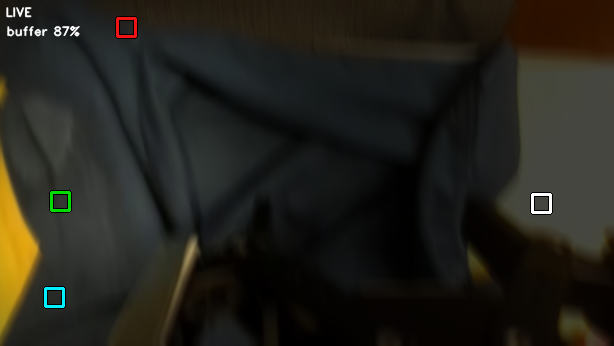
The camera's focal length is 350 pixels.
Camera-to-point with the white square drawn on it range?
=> 0.262 m
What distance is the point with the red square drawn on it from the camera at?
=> 0.169 m
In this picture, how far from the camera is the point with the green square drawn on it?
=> 0.182 m
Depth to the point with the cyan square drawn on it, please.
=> 0.190 m
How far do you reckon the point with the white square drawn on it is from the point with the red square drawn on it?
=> 0.293 m
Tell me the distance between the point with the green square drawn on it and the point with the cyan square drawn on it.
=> 0.054 m
